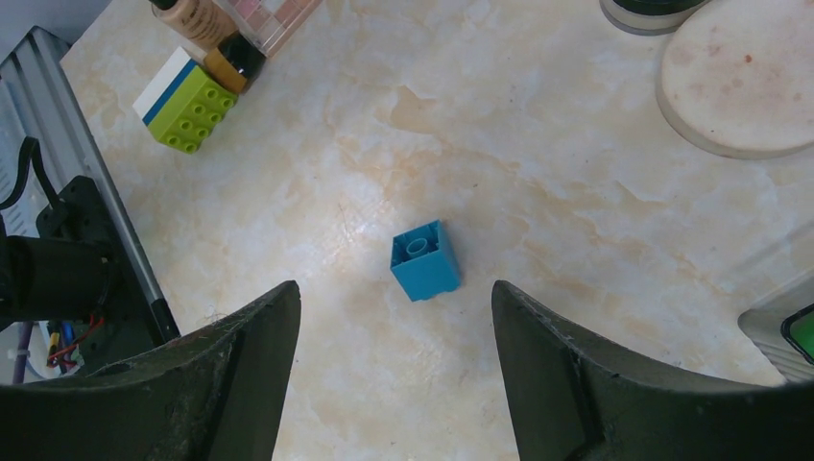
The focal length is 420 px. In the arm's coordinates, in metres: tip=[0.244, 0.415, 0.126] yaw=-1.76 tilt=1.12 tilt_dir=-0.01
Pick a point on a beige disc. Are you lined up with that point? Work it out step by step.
Beige disc: at (736, 79)
Where the gripper would land, going straight down: (459, 304)
Error right in the image ≈ 0.148 m
Error up in the image ≈ 0.109 m
Image right, in the arm's axes = (cos(yaw), sin(yaw)) = (cos(-1.76), sin(-1.76)) = (-0.188, -0.982)
Image up, in the arm's axes = (-sin(yaw), cos(yaw)) = (0.982, -0.188)
Move = error right * image right + error up * image up = 0.148 * (-0.188, -0.982) + 0.109 * (0.982, -0.188) = (0.079, -0.166) m
Goal = tip + move = (0.244, 0.415) + (0.079, -0.166) = (0.323, 0.249) m
Length of the move = sqrt(0.079^2 + (-0.166)^2) = 0.184 m
Lined up (within 0.02 m)? 0.184 >= 0.02, so no
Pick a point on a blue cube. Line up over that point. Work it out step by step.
Blue cube: at (422, 256)
Where the gripper would land, going straight down: (459, 304)
Error right in the image ≈ -0.014 m
Error up in the image ≈ 0.024 m
Image right, in the arm's axes = (cos(yaw), sin(yaw)) = (cos(-1.76), sin(-1.76)) = (-0.188, -0.982)
Image up, in the arm's axes = (-sin(yaw), cos(yaw)) = (0.982, -0.188)
Move = error right * image right + error up * image up = -0.014 * (-0.188, -0.982) + 0.024 * (0.982, -0.188) = (0.026, 0.009) m
Goal = tip + move = (0.244, 0.415) + (0.026, 0.009) = (0.270, 0.424) m
Length of the move = sqrt(0.026^2 + 0.009^2) = 0.028 m
Lined up already (within 0.02 m)? 0.028 >= 0.02, so no
